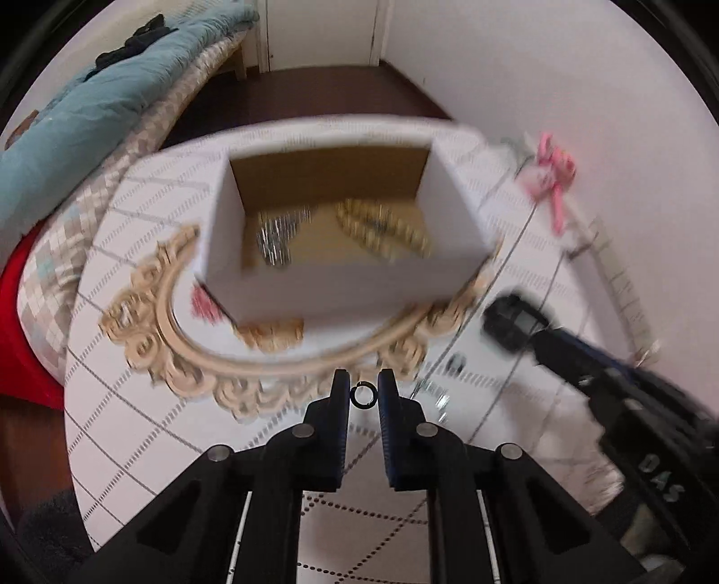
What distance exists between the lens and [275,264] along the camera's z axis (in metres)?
0.213

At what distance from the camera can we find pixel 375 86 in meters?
1.349

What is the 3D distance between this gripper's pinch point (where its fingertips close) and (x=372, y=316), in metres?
0.079

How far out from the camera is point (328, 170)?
0.211 m

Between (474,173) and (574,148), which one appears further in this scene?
(574,148)

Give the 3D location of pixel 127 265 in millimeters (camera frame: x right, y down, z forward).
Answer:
(-236, -40, 201)

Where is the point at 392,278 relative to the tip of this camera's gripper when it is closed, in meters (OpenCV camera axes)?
(0.019, -0.051, 0.034)

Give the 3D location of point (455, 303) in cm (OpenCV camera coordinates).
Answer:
(7.7, -0.2, 21.7)

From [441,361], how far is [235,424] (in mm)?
155

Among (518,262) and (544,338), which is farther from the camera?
(518,262)

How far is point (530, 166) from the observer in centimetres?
62.3

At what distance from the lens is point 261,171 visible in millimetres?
197

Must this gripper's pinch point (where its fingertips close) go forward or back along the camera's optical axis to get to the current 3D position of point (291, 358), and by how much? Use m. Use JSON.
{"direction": "forward", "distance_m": 0.055}

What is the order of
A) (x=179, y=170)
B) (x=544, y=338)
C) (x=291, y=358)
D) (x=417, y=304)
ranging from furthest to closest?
1. (x=179, y=170)
2. (x=417, y=304)
3. (x=291, y=358)
4. (x=544, y=338)

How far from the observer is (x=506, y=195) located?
29.0 cm

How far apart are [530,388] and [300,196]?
0.261 meters

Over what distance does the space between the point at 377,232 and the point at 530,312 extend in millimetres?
153

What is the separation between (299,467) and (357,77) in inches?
82.46

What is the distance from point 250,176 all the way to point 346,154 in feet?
0.268

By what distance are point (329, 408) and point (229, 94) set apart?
1.960m

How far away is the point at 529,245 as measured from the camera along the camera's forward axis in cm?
25.8

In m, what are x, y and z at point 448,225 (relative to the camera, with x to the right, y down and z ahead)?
(0.069, -0.064, 0.207)

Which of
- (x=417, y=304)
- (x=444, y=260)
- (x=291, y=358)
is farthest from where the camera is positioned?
(x=417, y=304)

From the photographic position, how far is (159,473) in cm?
13.4

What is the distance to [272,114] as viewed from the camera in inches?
43.00

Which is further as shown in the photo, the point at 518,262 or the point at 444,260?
the point at 518,262

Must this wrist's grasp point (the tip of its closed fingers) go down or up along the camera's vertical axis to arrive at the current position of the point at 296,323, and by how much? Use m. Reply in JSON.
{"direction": "up", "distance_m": 0.022}
